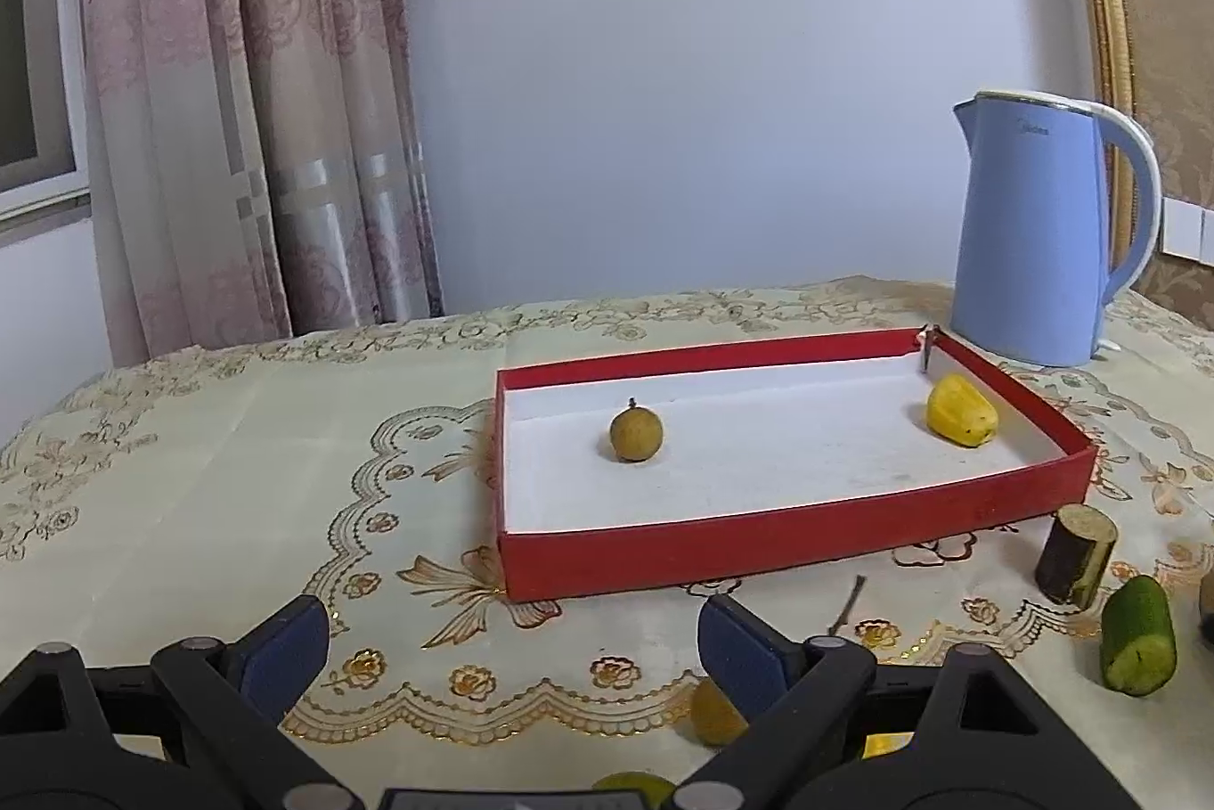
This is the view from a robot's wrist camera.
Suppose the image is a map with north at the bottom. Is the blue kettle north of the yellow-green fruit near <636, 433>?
No.

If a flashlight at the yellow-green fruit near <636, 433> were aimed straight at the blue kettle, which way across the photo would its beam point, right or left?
Right.

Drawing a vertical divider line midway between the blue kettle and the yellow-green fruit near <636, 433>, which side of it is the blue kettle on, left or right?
Right.

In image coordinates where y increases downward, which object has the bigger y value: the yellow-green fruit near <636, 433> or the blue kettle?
The yellow-green fruit.

